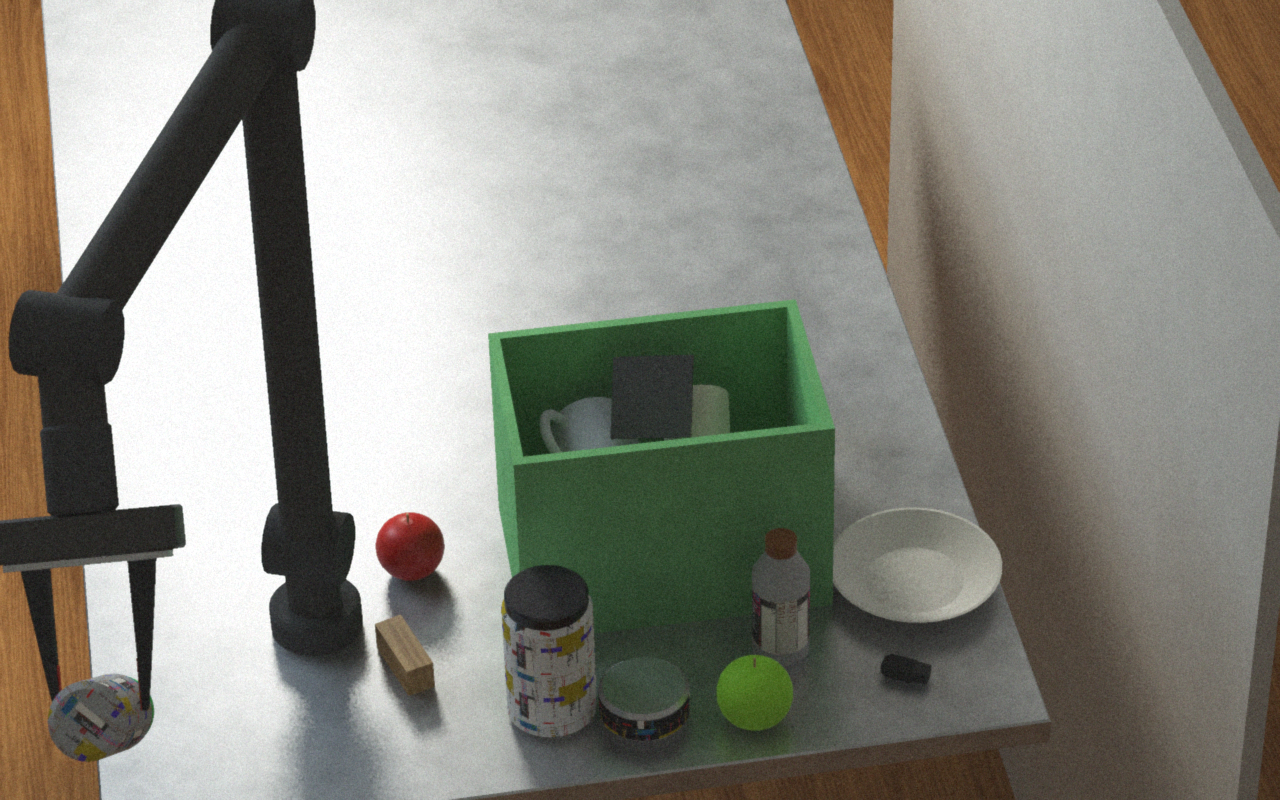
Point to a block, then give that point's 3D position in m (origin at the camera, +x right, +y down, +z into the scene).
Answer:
(404,655), at (-0.221, 0.240, 3.445)

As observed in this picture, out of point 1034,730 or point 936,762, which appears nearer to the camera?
point 1034,730

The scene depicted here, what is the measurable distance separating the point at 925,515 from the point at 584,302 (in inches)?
20.15

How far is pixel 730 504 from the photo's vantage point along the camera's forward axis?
343.3 centimetres

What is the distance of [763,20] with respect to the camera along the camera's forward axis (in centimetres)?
433.4

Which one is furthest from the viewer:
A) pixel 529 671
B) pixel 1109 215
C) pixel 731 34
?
pixel 731 34

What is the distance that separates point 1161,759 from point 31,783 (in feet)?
5.042

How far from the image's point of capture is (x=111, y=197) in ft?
13.400

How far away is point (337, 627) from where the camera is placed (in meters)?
3.476

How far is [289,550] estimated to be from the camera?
342.6 centimetres

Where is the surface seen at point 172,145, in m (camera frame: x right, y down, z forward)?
(-0.383, -0.209, 3.007)

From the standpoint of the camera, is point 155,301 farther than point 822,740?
Yes

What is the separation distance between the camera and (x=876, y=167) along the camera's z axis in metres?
5.578

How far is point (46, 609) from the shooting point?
114.70 inches

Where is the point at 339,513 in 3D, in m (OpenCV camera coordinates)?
(-0.282, 0.107, 3.443)

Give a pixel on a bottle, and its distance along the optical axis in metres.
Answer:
(781, 600), 3.414 metres

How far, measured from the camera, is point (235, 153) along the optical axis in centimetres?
414.5

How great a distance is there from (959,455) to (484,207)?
849 mm

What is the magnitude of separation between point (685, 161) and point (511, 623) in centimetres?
93.2
